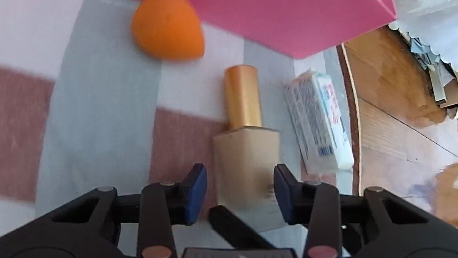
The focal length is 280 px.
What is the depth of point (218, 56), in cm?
21.4
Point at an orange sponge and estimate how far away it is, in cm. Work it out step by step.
Position in the image: (166, 27)
Endpoints: (131, 31), (200, 22)
Size in the image = sqrt((200 - 131)^2 + (31 - 22)^2) = 70 px
Real size: about 4.3 cm
Distance = focal length * real size / size in the image = 280 * 4.3 / 70 = 17.2 cm
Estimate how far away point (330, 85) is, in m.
0.226
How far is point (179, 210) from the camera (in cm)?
9.6
